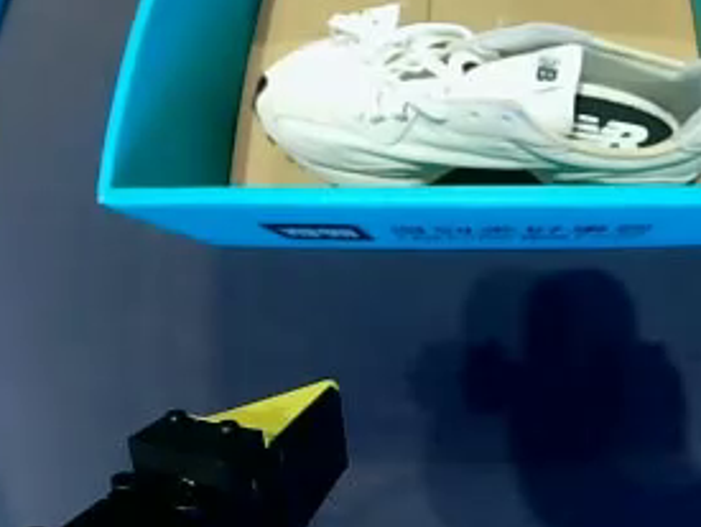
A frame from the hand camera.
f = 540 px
The white shoe @ (490, 108) — depth, in meters? No need to be exact. Return JSON.
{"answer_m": 0.24}
depth of pixel (426, 268)
In meters, please. No need to be exact. Return JSON.
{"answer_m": 0.36}
So how far away from us is pixel (439, 451) in this picture, in meters? No need to be exact. Return JSON.
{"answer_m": 0.34}
